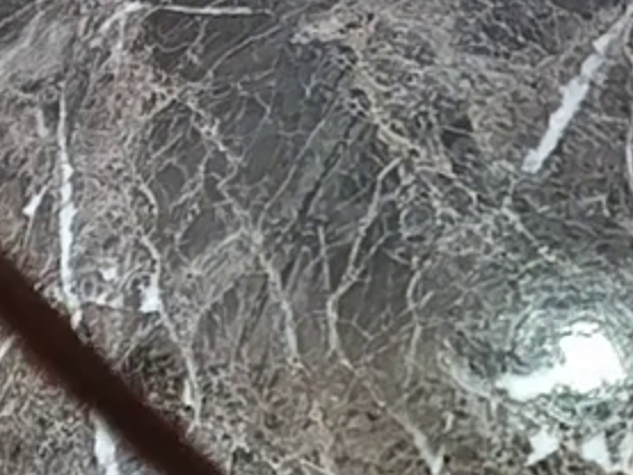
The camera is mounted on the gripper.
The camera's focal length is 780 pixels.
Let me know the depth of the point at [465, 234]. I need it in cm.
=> ~17.7 centimeters
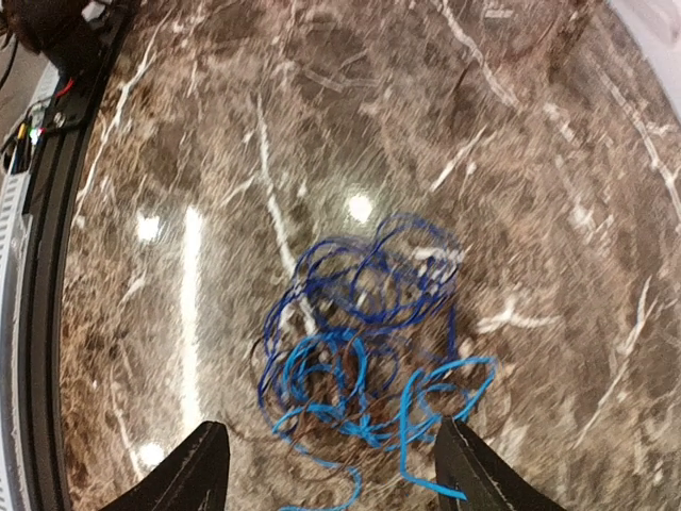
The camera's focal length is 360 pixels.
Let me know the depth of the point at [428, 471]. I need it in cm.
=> ~22.0 centimeters
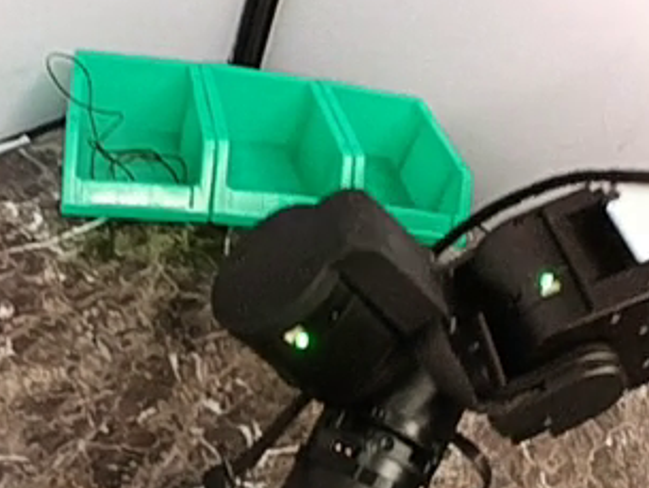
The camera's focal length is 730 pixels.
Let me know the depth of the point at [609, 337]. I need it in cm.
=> ~26.2 centimeters
